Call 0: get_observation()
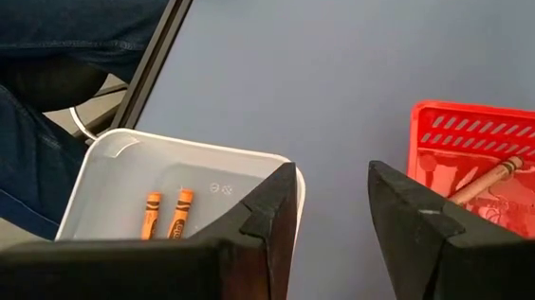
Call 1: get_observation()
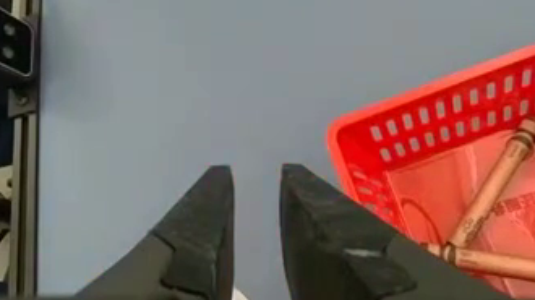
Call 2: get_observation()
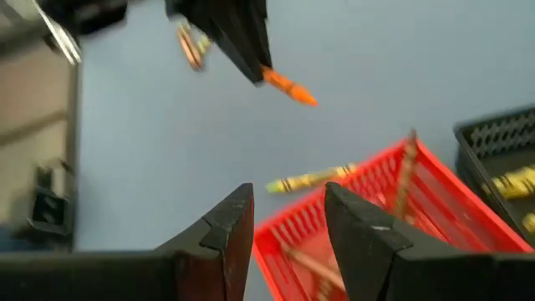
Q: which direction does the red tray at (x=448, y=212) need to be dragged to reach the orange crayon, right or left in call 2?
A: left
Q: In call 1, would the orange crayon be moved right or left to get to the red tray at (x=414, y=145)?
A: left
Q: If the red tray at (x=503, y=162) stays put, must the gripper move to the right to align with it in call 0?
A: Yes
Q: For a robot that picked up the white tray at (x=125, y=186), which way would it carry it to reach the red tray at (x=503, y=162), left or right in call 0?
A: right
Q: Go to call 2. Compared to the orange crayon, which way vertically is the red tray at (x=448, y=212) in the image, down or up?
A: down
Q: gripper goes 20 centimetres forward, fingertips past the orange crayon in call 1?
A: Yes
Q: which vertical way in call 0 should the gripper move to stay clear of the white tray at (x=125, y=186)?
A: up
